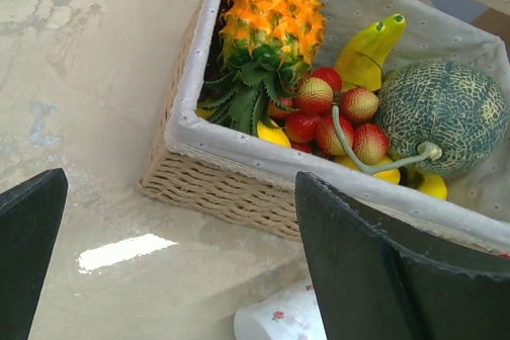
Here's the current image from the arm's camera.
Would moving the melon a bit to the left, as the camera sees it, bring it sideways closer to the cream-wrapped roll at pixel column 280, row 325?
1: yes 2: no
=> 1
Pulling the melon to centre it in the picture: is the trailing edge its right or left side?
1: left 2: right
=> 2
